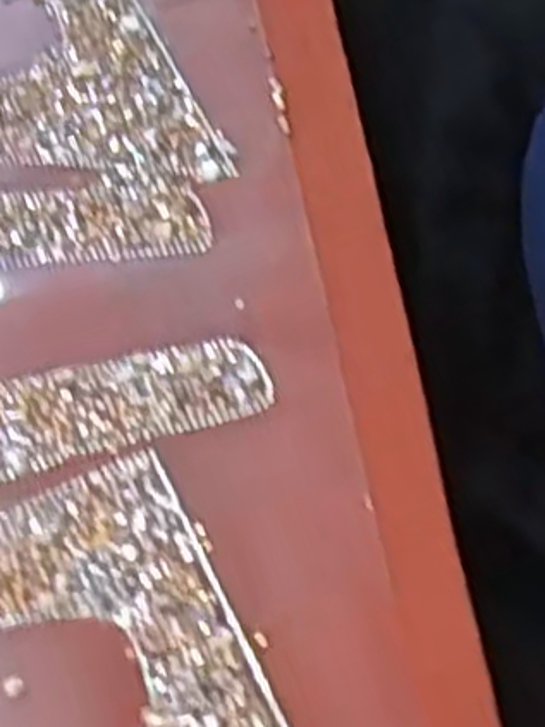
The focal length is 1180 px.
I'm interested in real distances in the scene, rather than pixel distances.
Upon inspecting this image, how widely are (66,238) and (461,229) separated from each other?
0.176 m

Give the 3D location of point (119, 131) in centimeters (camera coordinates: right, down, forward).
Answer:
(-4.5, -6.9, 34.6)

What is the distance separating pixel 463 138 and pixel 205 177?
14.8 centimetres

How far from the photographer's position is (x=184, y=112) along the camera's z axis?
13.78 inches

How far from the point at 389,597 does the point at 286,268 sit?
0.091m

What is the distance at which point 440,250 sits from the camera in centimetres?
45.1

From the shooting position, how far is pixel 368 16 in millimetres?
489

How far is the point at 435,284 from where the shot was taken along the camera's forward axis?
45.1 cm

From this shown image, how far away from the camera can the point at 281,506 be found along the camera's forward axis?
12.53 inches

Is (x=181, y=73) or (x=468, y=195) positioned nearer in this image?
(x=181, y=73)

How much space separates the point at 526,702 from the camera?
40.1 cm

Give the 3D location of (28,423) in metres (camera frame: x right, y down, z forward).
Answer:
(-0.065, 0.016, 0.317)

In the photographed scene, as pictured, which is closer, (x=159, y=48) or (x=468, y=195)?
(x=159, y=48)

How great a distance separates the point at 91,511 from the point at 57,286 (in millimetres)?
63

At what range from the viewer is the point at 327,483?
320mm

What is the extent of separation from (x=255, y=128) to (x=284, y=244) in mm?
40

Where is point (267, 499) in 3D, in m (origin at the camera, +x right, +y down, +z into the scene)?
(-0.002, 0.035, 0.319)

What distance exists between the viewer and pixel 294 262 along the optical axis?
0.337m

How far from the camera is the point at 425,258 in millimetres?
449

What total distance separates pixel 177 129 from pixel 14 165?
5.0 centimetres
